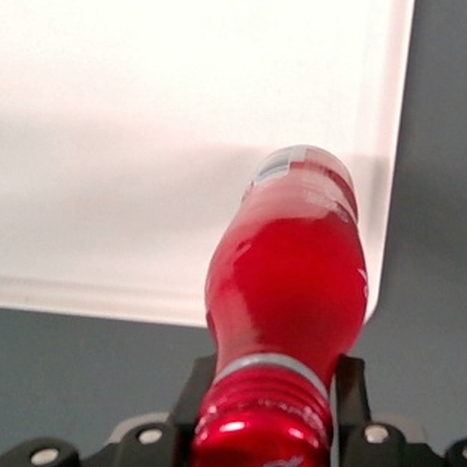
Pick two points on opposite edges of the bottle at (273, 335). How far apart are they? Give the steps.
Actual size ≈ 4.0 cm
Edge pixels: (211, 330), (353, 343)
Size in pixels = √((353 - 211)² + (343 - 330)²) = 143 px
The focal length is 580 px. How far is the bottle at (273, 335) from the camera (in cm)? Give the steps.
Depth = focal length · actual size / size in pixels = 580 · 4.0 / 143 = 16.2 cm
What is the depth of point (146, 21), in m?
0.340
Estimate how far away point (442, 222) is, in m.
0.374
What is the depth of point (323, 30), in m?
0.337
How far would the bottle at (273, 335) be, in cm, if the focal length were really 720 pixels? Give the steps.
Depth = focal length · actual size / size in pixels = 720 · 4.0 / 143 = 20.1 cm
